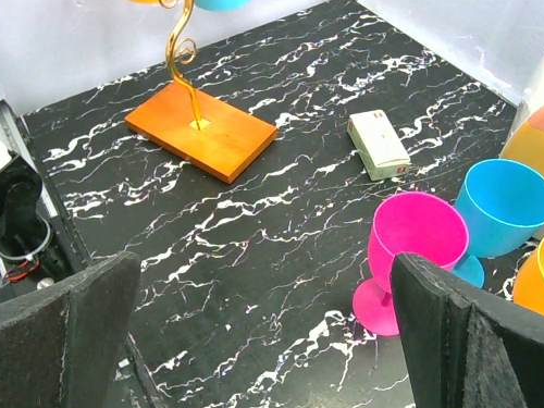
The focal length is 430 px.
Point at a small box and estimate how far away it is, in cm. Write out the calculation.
Location: (372, 134)
Edges: (359, 153), (396, 135)
Apparent size = sqrt((396 - 359)**2 + (153 - 135)**2) = 41 px
Physical size ~ 6.0 cm
Depth = focal length * physical size / apparent size = 430 * 6.0 / 41 = 62.9 cm
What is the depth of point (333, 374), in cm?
46.2
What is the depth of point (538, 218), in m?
0.410
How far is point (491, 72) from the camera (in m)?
0.769
